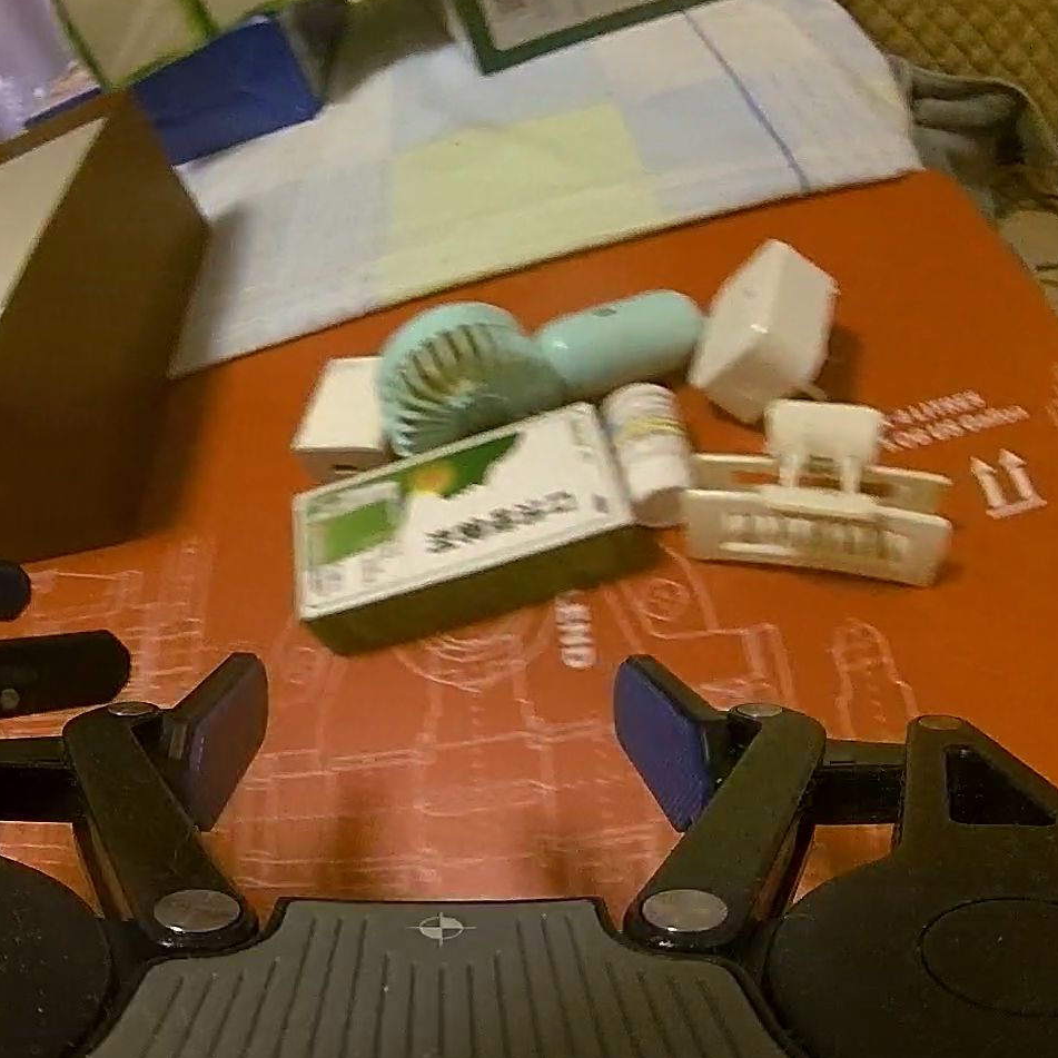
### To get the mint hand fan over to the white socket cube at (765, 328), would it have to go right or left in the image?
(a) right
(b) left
a

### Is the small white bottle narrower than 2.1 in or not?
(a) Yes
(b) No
a

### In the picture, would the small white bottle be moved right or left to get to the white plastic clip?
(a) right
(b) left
a

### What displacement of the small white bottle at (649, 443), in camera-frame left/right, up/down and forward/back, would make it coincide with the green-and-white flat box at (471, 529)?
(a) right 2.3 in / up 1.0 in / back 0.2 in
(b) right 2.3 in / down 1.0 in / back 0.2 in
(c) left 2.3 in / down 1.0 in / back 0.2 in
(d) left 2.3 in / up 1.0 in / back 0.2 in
c

